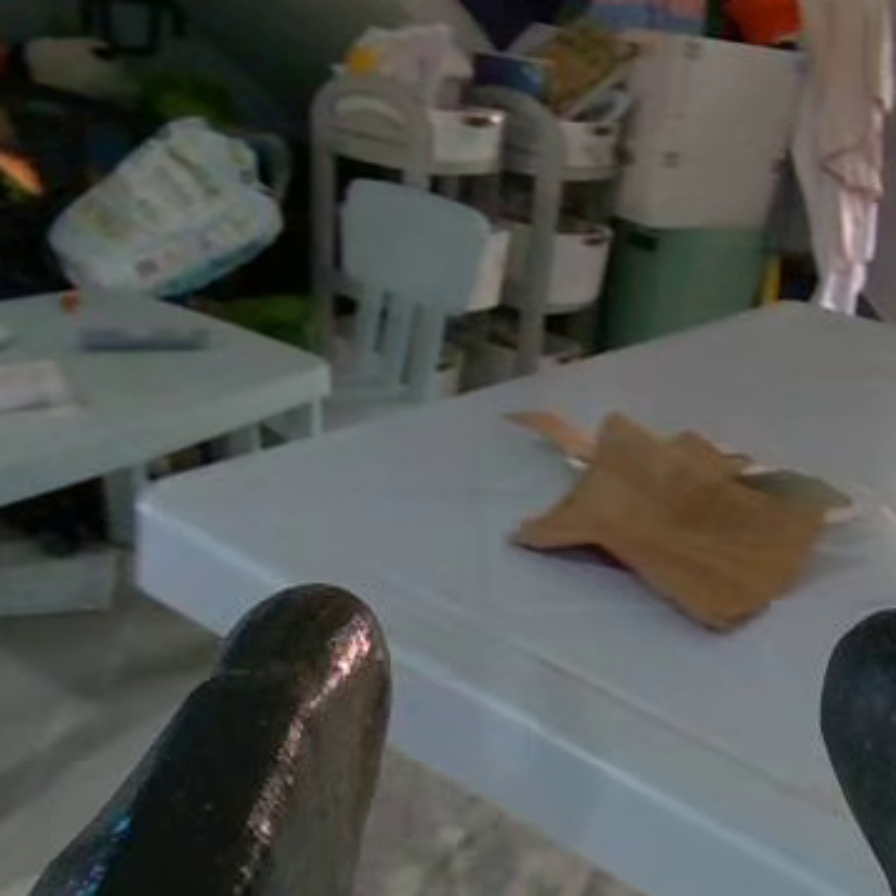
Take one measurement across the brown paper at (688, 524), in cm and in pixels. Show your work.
True span ≈ 10.6 cm
Opposite edges: (581, 477), (798, 572)
Span in pixels = sqrt((798 - 581)^2 + (572 - 477)^2) = 237 px
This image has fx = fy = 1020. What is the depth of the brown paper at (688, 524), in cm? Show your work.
Distance from the camera = focal length * true span / span in pixels = 1020 * 10.6 / 237 = 45.6 cm
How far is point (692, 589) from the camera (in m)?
0.41
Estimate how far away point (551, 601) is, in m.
0.40
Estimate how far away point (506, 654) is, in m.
0.37
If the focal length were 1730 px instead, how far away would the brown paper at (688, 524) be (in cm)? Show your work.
Distance from the camera = focal length * true span / span in pixels = 1730 * 10.6 / 237 = 77.4 cm
